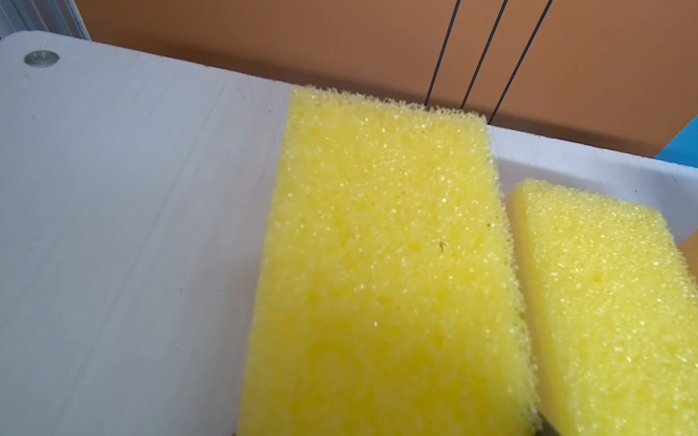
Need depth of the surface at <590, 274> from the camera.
11.8 cm.

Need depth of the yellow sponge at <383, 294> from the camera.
8.7 cm.

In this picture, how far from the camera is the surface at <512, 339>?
8.4 cm.

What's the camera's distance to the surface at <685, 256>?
14.6 cm.

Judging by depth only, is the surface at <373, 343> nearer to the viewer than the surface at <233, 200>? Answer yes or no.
Yes.

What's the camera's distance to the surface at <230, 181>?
15.2 cm.

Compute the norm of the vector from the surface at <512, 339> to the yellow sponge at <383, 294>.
3.4 cm.

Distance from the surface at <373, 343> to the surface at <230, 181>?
9.7 cm.

